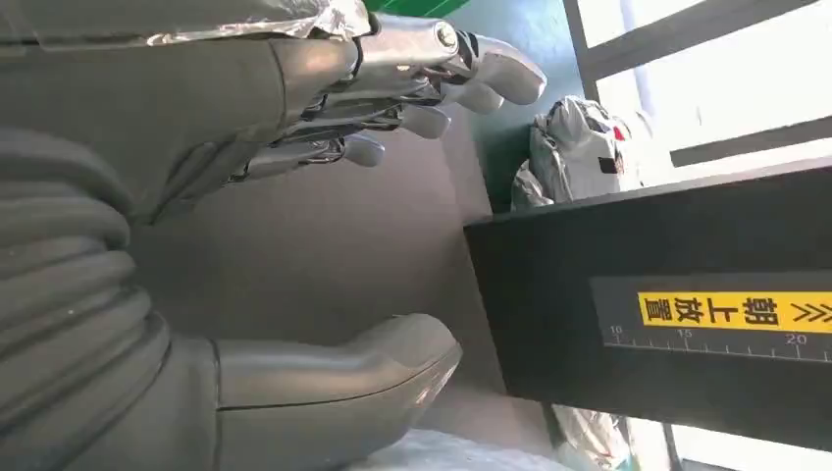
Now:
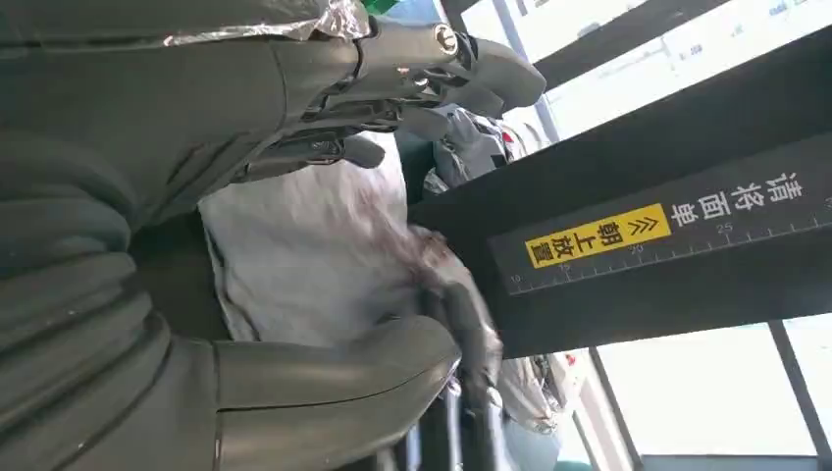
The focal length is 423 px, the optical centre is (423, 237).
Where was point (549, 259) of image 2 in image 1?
[666, 319]
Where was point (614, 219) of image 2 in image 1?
[773, 295]
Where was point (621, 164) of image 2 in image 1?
[803, 231]
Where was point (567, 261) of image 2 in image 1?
[690, 327]
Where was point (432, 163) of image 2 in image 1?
[526, 155]
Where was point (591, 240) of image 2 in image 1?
[730, 312]
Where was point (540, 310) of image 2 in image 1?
[640, 371]
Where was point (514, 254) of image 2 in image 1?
[620, 302]
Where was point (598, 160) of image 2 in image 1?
[769, 219]
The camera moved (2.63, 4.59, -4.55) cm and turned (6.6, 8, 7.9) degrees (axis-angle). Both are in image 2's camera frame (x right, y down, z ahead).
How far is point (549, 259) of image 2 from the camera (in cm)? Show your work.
Same point in image 1: (666, 319)
Lens distortion: small
With the camera's turn undone = (666, 319) rotated by (-6.6, -8, -7.9) degrees = (609, 334)
Parallax in y = 334 - 259 = 75 px
Pixels from centre = 334 - 237 = 97 px
Depth = (focal length · move down - pixels from centre · move ahead) / parallax = (423 · 4.59 - 97 · (-4.55)) / 75 = (1941.57 - (-441.35)) / 75 = 2382.92 / 75 = 31.8 cm
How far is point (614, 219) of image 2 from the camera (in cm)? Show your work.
Same point in image 1: (773, 295)
Lens distortion: small
With the camera's turn undone = (773, 295) rotated by (-6.6, -8, -7.9) degrees = (695, 296)
Parallax in x = 695 - 614 = 81 px
Pixels from centre = 695 - 423 = 272 px
Depth = (focal length · move right - pixels from centre · move ahead) / parallax = (423 · 2.63 - 272 · (-4.55)) / 81 = (1112.49 - (-1237.6)) / 81 = 2350.09 / 81 = 29.0 cm
